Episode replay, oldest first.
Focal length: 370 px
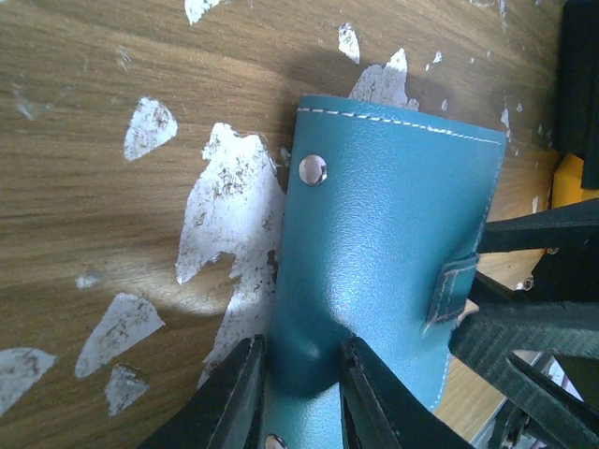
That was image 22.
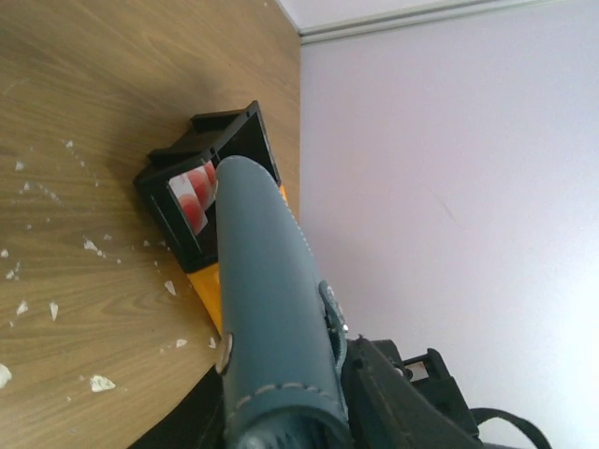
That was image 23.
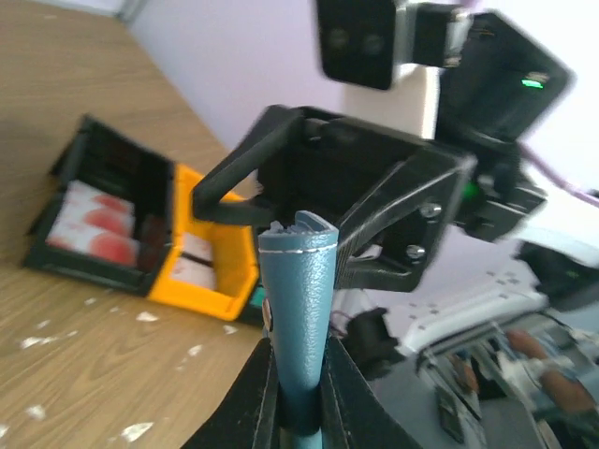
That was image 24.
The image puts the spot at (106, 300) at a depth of 391 mm.
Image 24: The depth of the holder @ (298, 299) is 73 mm.
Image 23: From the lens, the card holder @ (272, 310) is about 77 mm away.
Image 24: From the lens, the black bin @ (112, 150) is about 443 mm away.
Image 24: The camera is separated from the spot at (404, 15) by 142 mm.
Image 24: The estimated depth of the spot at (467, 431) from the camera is 871 mm.
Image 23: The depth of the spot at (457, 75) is 737 mm.
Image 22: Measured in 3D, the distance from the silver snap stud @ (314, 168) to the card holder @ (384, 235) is 25 mm.
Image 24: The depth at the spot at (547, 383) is 1360 mm.
